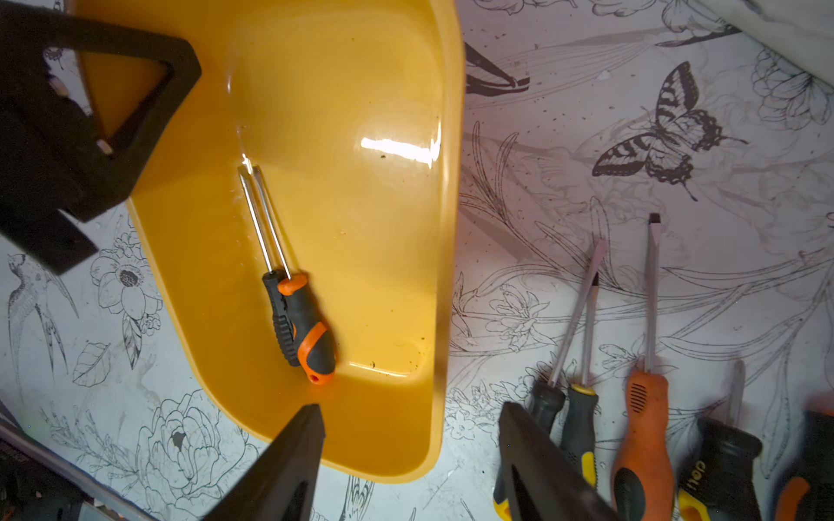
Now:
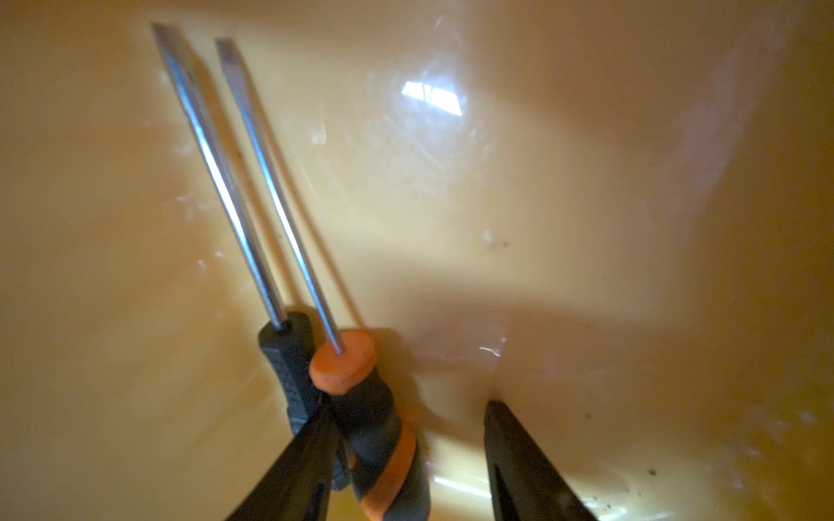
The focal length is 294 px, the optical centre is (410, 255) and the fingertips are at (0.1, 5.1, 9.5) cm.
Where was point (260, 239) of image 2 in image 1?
[265, 237]
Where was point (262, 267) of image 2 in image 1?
[266, 250]
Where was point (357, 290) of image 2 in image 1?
[298, 255]
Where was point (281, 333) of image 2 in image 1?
[271, 275]
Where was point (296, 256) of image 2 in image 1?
[276, 244]
